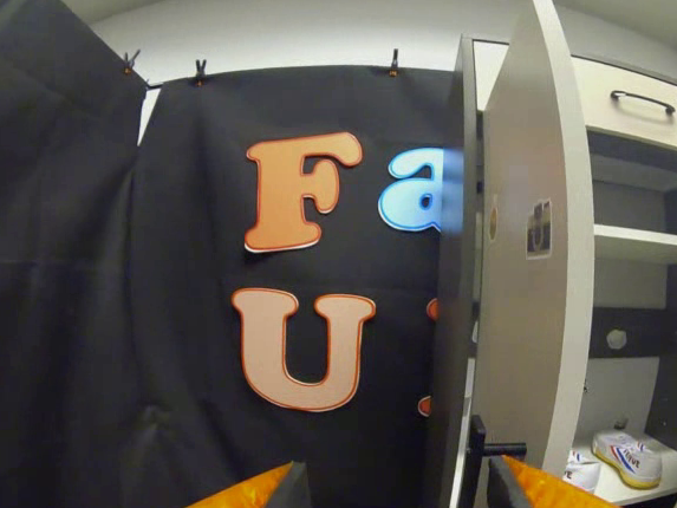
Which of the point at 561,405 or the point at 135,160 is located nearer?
the point at 561,405

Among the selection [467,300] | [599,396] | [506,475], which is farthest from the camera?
[599,396]

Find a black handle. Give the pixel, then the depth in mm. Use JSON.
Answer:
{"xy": [644, 98], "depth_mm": 380}

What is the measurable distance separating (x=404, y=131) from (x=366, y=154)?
118 millimetres

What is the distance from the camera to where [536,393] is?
171mm

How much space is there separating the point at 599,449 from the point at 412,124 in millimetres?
909

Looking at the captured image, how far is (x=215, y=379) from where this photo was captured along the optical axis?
83.3cm

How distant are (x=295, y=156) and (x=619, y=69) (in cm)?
70.0

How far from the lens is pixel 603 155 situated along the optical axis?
0.476 m

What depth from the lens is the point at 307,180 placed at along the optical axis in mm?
843

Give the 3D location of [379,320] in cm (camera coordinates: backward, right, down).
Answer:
(-76.7, 8.4, 15.7)

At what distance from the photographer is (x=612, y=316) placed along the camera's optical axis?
621 millimetres

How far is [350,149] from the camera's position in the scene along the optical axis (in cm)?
84.9

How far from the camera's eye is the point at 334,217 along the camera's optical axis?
0.817m

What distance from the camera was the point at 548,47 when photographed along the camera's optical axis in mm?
165

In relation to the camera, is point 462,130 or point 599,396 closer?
point 462,130

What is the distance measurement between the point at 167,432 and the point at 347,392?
46.4cm

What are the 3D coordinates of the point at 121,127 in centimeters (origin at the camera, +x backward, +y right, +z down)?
(-75.3, -52.9, -35.5)
